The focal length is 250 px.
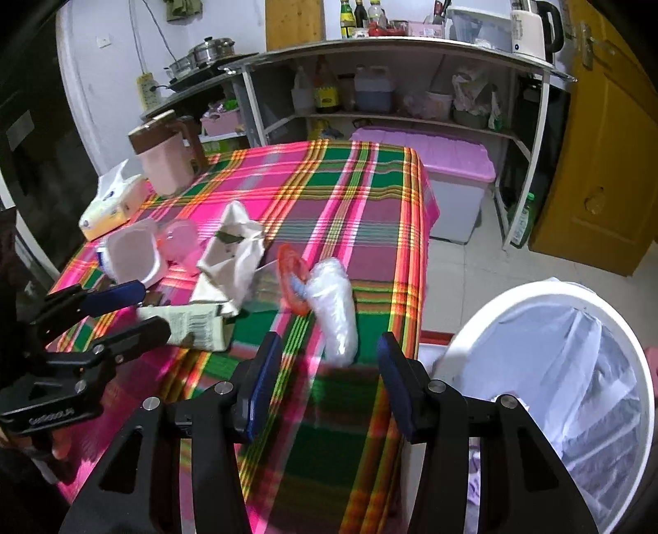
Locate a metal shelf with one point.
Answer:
[411, 45]

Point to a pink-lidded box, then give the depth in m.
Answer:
(448, 164), 0.663 m

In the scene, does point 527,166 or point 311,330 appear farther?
point 527,166

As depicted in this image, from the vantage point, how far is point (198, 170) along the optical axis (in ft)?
1.266

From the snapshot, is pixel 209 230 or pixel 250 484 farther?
pixel 209 230

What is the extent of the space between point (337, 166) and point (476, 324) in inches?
10.01

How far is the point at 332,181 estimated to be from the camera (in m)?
0.280

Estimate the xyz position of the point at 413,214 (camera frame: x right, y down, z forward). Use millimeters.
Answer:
(81, -58, 224)

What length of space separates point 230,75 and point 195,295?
921 millimetres

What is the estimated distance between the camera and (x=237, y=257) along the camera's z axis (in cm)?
17.8

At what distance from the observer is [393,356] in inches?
3.80

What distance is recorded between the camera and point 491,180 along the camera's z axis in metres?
0.608

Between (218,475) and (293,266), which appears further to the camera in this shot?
(293,266)

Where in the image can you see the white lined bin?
(555, 370)

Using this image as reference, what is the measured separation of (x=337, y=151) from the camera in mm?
333

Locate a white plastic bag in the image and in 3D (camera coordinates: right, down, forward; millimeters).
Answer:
[335, 312], at (5, 20, 140)

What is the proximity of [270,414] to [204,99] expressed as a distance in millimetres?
1312

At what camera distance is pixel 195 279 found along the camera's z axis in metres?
0.208

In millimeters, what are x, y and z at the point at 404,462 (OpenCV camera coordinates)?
(38, 93, 97)

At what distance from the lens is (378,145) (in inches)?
13.01

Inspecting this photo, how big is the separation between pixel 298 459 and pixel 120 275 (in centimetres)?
20.0
